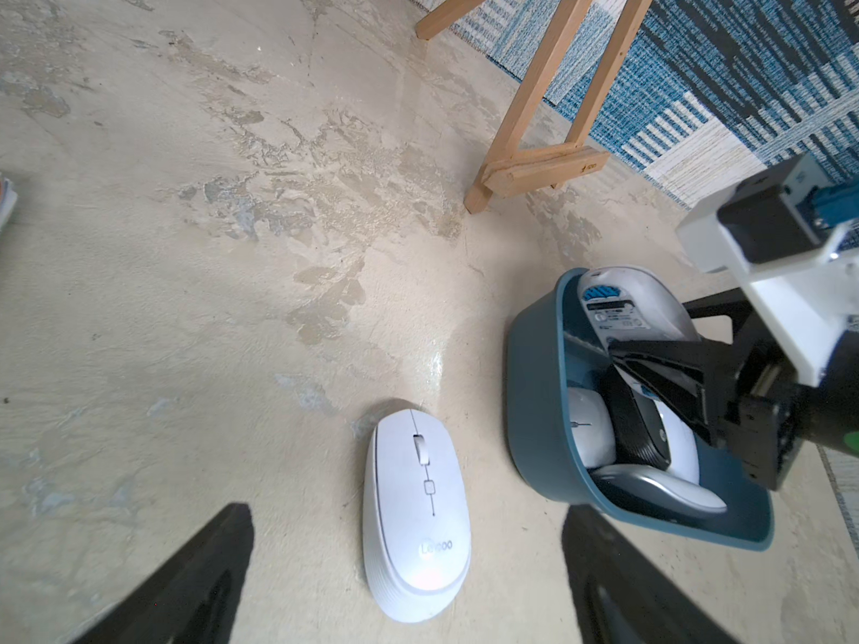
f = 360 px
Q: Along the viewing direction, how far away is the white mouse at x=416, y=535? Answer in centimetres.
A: approx. 18.0 cm
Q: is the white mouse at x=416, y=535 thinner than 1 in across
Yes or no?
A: no
